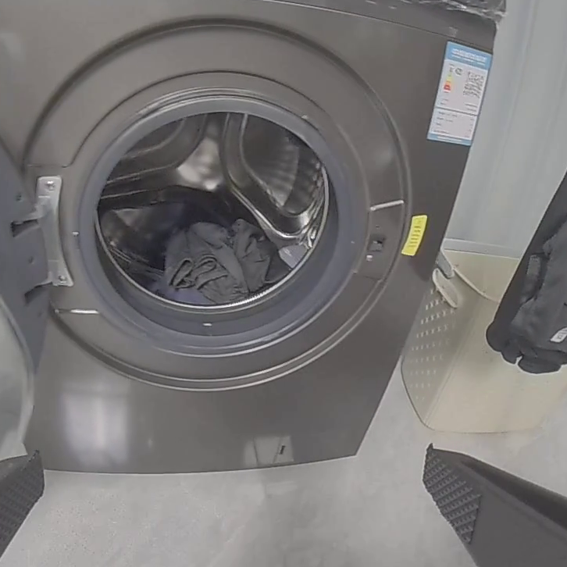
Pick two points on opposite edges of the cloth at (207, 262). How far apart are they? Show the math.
Physical size ≈ 16.8 cm
Endpoints: (165, 262), (269, 262)
Size in the image = 269 - 165 = 104 px
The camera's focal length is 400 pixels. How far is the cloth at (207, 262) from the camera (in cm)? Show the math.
Distance from the camera = focal length × physical size / size in the image = 400 × 16.8 / 104 = 64.6 cm
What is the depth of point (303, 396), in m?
0.597
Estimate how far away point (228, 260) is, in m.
0.625
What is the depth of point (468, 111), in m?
0.410
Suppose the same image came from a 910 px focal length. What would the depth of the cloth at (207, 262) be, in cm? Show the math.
Distance from the camera = focal length × physical size / size in the image = 910 × 16.8 / 104 = 147.0 cm
